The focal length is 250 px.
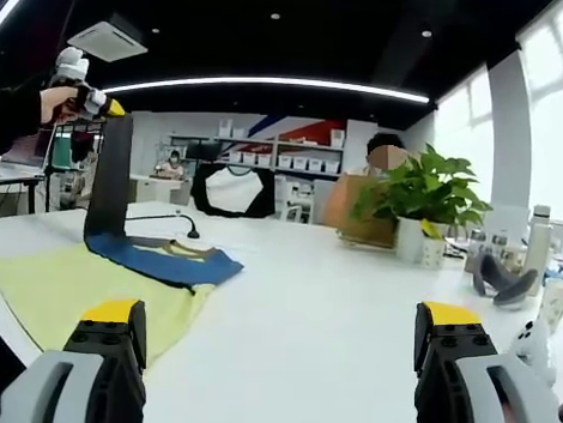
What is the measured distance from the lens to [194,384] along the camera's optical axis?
0.593 feet

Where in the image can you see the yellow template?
[68, 292]

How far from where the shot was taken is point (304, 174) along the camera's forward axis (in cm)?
516.6

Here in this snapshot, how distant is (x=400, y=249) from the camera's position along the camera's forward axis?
28.42 inches

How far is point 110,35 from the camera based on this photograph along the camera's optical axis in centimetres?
198.3

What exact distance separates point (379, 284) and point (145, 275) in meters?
0.46

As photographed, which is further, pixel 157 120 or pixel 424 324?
pixel 157 120

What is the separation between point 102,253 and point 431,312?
1.740 feet

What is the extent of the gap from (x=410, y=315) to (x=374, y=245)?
55.6 cm

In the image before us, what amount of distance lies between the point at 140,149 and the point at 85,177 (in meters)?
4.00

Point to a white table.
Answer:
(356, 324)

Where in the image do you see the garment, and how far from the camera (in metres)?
(146, 246), 0.531 metres

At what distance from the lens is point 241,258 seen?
588 millimetres

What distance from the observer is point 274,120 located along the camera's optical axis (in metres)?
5.25

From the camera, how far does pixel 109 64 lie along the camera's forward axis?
9.728 ft

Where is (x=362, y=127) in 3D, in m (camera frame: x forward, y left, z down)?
(5.071, -1.759, -1.795)

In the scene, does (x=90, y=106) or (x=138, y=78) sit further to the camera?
(x=138, y=78)

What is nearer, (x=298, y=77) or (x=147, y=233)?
(x=147, y=233)

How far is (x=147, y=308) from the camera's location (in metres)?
0.29

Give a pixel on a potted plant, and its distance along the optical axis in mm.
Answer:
(424,192), 624 mm

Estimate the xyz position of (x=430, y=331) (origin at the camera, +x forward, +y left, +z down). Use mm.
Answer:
(81, -60, 50)
